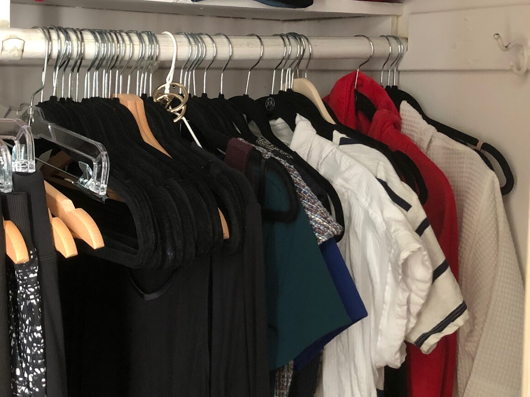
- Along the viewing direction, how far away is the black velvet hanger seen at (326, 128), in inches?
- 54.0 inches.
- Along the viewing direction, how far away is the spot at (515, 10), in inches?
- 57.8 inches.
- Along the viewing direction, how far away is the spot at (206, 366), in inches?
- 43.4 inches.
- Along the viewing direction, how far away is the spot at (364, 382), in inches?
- 49.5 inches.
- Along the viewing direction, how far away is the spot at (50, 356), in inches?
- 38.1 inches.
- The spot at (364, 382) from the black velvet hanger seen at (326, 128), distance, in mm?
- 359 millimetres.
